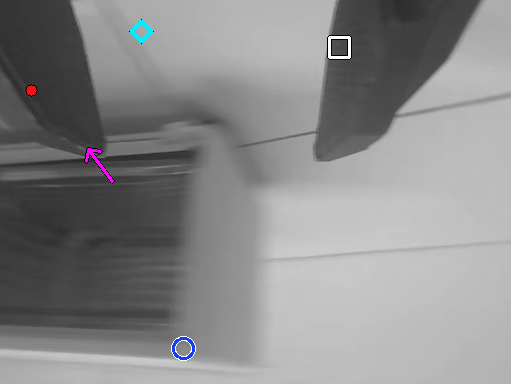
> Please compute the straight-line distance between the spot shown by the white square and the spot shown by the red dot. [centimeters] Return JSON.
{"value_cm": 5.6}
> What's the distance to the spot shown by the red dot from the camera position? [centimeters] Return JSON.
{"value_cm": 6.7}
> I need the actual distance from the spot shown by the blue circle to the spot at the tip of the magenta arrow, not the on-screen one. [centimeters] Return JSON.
{"value_cm": 19.8}
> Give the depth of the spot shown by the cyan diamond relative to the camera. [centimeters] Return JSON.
{"value_cm": 25.1}
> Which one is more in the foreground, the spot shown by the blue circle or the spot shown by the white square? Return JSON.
{"value": "spot shown by the white square"}
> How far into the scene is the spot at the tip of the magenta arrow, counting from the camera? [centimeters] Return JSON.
{"value_cm": 9.3}
